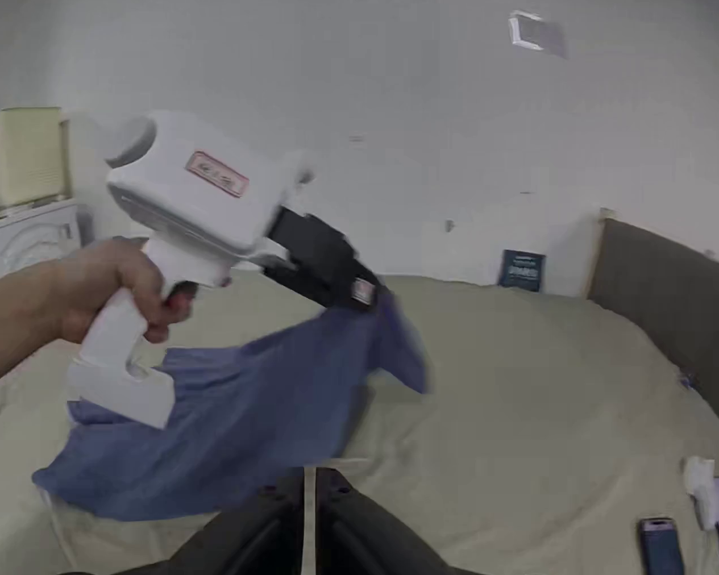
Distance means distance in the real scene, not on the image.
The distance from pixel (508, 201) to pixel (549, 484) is 0.983 m.
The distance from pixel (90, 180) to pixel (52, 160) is 0.242 m.
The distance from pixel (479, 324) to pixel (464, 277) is 0.449 m.
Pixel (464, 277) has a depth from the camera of 1.182 m.
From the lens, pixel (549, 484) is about 0.324 m away.
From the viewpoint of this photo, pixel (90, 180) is 1.135 m away.
